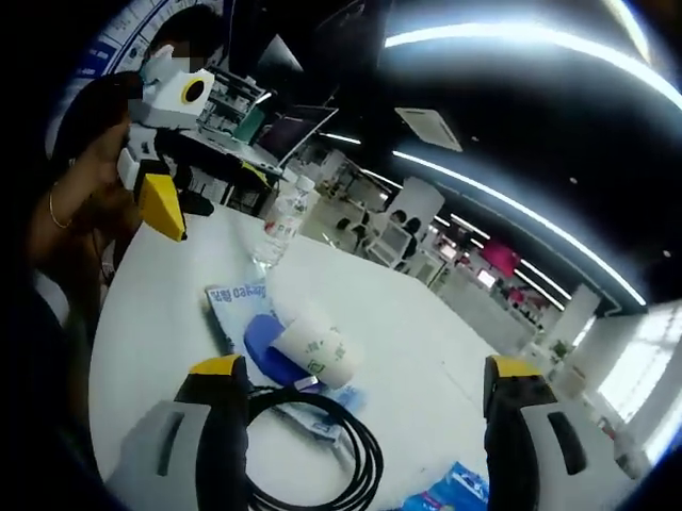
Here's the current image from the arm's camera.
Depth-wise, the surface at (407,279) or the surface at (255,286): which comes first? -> surface at (255,286)
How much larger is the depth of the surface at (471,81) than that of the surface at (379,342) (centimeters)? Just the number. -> 124.7
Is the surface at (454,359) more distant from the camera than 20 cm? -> yes
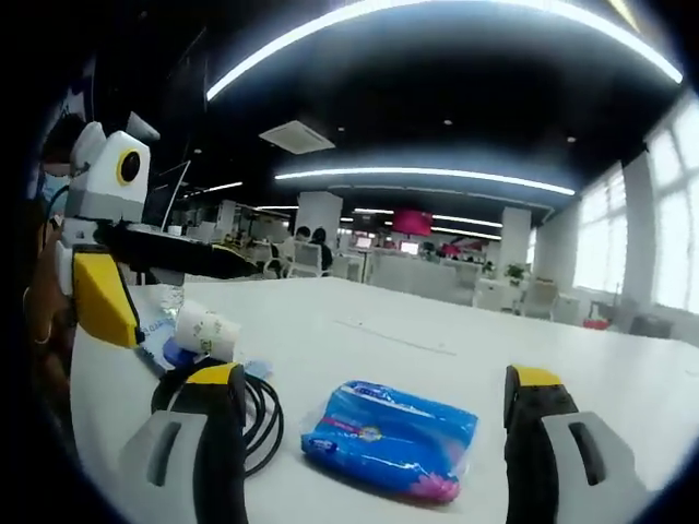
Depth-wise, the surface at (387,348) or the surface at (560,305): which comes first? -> surface at (387,348)
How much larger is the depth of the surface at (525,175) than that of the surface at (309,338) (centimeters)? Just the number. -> 287.5
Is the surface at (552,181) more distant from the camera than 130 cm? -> yes
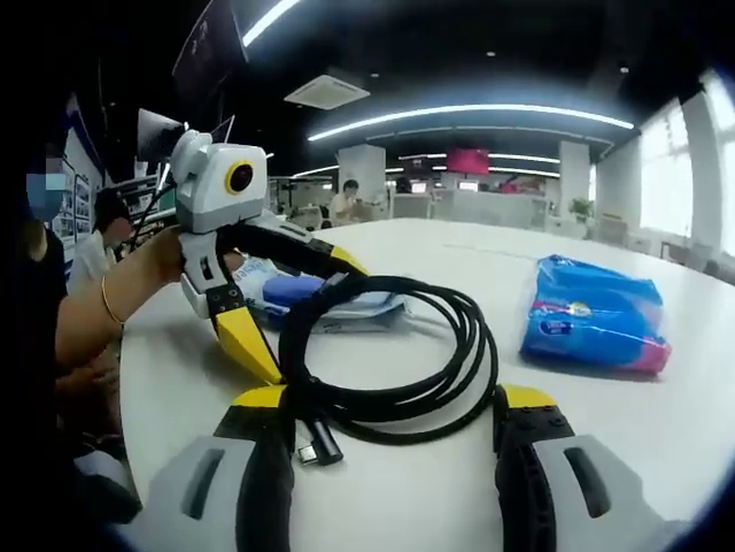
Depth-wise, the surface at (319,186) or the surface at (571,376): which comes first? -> surface at (571,376)
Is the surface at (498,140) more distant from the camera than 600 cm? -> no
